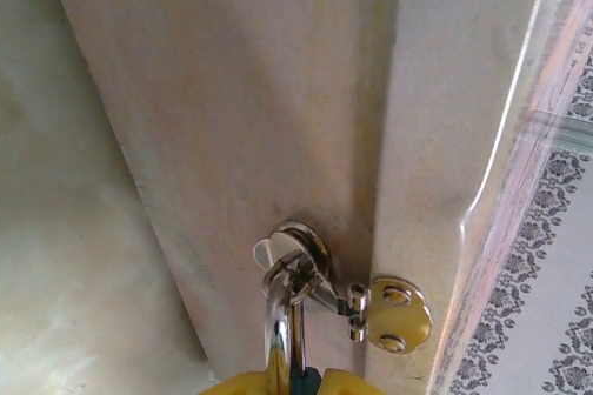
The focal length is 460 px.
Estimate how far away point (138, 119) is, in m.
0.097
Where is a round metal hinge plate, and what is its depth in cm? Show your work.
Location: (397, 314)
Opposite edges: (365, 312), (430, 319)
Apparent size = √((430 − 365)² + (319 − 312)²) = 65 px
Actual size ≈ 1.2 cm
Distance = focal length × actual size / apparent size = 460 × 1.2 / 65 = 8.5 cm
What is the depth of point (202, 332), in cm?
16.7
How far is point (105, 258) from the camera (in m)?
0.131
